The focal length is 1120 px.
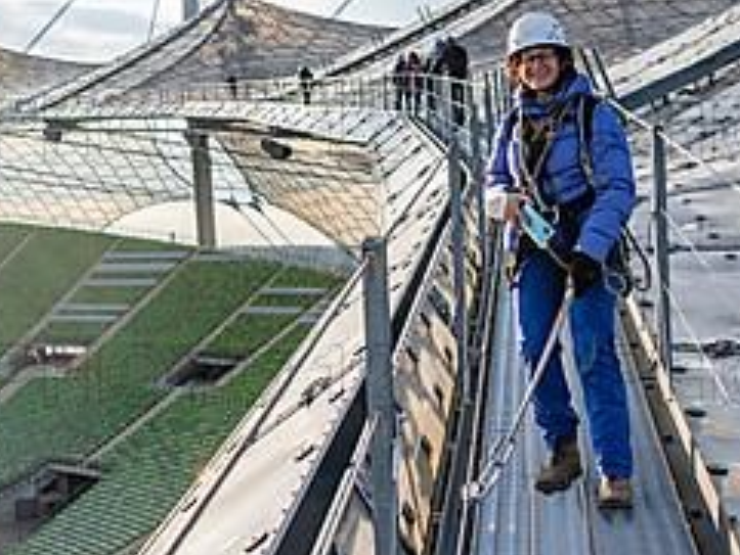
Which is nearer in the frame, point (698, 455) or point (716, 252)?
point (698, 455)

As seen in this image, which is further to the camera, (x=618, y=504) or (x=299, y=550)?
(x=618, y=504)

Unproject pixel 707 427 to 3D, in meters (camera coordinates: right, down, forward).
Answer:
(0.82, 0.36, 2.85)

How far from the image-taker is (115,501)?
58.6ft

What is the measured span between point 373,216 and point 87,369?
6.90 meters

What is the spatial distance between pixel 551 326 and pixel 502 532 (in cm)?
50

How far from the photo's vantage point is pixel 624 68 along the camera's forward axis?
10.4 metres

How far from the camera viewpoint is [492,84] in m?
6.66

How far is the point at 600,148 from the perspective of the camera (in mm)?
2557

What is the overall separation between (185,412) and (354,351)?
18.6 m

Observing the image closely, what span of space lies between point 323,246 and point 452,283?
2346cm

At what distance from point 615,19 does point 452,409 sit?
59.9 ft

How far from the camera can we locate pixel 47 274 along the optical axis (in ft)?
93.6

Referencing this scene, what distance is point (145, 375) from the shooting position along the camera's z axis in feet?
75.6

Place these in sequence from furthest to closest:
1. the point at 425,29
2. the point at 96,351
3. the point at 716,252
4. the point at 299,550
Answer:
1. the point at 96,351
2. the point at 425,29
3. the point at 716,252
4. the point at 299,550

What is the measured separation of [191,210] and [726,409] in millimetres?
27586

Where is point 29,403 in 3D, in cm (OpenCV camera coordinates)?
(-699, 257, 2272)

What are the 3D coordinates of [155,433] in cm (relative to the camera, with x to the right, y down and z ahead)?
(-396, 287, 2059)

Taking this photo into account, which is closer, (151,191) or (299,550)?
(299,550)

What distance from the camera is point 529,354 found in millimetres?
2759

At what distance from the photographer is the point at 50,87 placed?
28589 mm

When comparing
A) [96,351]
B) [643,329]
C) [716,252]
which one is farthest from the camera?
[96,351]

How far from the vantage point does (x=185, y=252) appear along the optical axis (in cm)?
2887
